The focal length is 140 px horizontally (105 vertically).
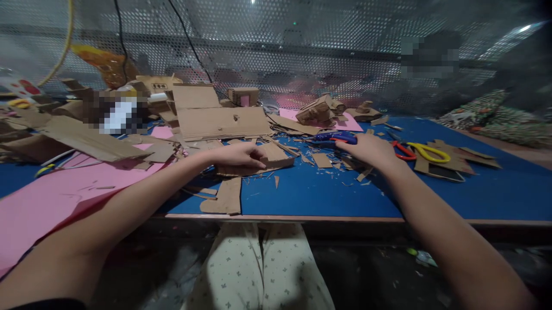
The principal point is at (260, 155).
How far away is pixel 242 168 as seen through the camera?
11.80 inches

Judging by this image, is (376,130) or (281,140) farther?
(376,130)

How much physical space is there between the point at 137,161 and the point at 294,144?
1.280 ft

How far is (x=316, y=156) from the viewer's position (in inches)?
14.14

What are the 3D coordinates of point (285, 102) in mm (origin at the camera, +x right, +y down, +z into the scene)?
(138, -386, 756)

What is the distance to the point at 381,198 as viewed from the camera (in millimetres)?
269

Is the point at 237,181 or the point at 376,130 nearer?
the point at 237,181

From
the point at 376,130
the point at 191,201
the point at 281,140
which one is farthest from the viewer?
the point at 376,130

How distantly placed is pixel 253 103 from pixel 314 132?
0.278m

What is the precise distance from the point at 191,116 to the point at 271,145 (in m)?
0.239

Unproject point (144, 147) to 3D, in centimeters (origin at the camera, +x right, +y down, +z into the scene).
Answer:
(-27.8, -2.5, 32.7)

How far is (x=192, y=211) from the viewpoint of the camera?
226 millimetres

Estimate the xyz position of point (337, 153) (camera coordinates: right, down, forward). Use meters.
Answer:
(0.214, -0.006, 0.384)

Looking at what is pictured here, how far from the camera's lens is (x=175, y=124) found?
1.365 feet

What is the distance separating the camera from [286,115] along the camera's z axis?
577 millimetres

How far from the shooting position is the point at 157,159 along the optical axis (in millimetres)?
299

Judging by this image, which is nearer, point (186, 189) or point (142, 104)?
point (186, 189)

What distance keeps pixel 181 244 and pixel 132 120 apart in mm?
958

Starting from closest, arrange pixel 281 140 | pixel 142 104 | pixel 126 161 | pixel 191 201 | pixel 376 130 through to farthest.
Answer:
pixel 191 201
pixel 126 161
pixel 281 140
pixel 142 104
pixel 376 130

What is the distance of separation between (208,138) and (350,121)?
1.795 feet

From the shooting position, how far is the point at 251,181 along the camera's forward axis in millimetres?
281

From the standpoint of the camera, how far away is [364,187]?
0.289 metres

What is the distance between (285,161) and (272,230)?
42.3 cm
